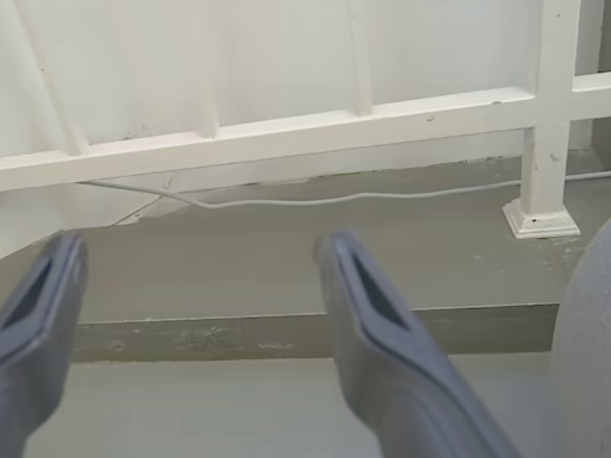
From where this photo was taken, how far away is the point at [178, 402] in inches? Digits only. 28.0
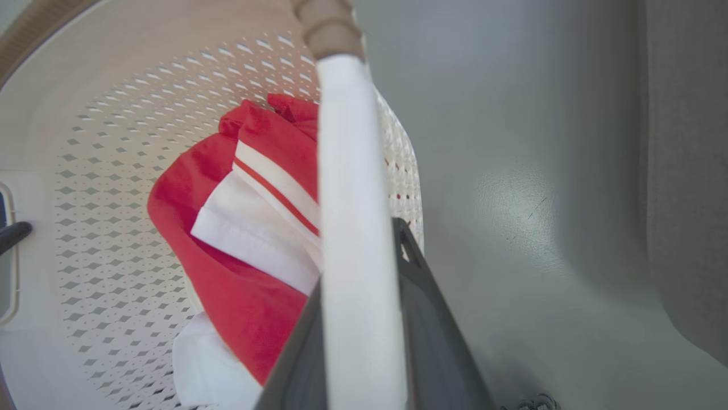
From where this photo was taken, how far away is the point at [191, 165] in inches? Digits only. 7.2
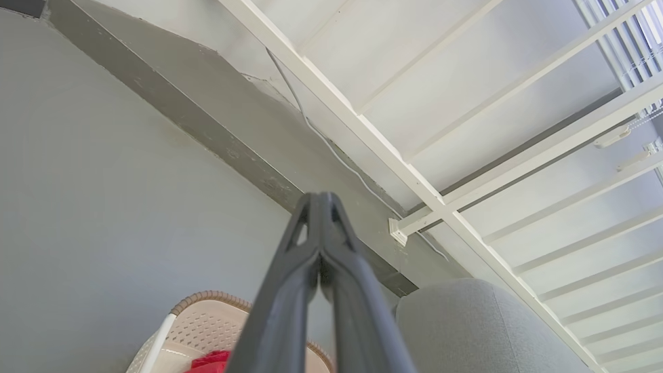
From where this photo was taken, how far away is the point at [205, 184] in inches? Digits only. 26.5
